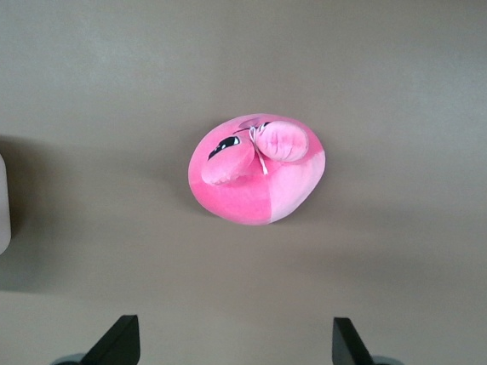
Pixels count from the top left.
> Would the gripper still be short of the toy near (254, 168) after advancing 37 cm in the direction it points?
No.
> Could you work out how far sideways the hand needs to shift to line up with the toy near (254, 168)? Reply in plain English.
The left/right displacement of the toy near (254, 168) relative to the tool tip is 0.5 cm right.
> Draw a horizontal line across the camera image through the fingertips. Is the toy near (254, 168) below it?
No.
